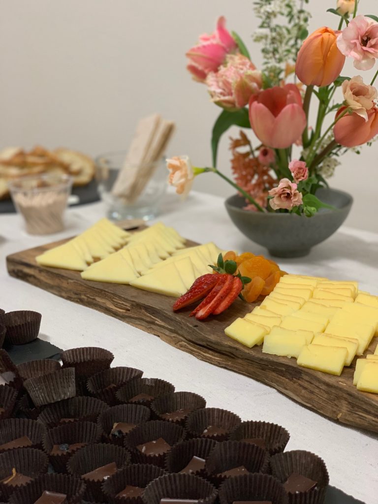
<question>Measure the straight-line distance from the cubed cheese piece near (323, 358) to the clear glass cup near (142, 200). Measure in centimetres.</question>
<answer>55.7</answer>
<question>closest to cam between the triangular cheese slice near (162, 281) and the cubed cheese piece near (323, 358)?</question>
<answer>cubed cheese piece</answer>
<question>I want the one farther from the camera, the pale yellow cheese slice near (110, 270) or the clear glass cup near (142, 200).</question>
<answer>clear glass cup</answer>
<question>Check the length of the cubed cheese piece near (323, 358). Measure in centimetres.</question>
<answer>3.9</answer>
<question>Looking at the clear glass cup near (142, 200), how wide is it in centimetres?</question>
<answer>10.0</answer>
